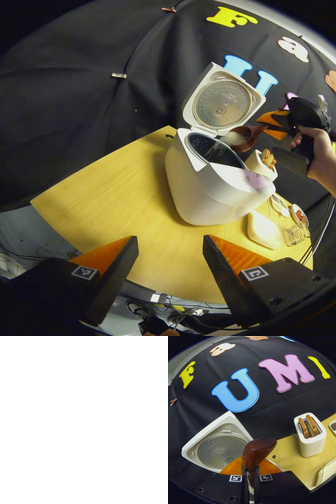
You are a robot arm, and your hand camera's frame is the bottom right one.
The photo places the spot at (264, 401) at a depth of 446 millimeters.
The depth of the spot at (257, 456) is 71 millimeters.
The distance between the camera and the spot at (267, 373) comes out to 358 millimeters.
From the lens, the spot at (285, 454) is about 365 millimeters away.
The depth at the spot at (225, 400) is 467 millimeters.
Seen from the camera, the spot at (219, 376) lies at a depth of 375 millimeters.
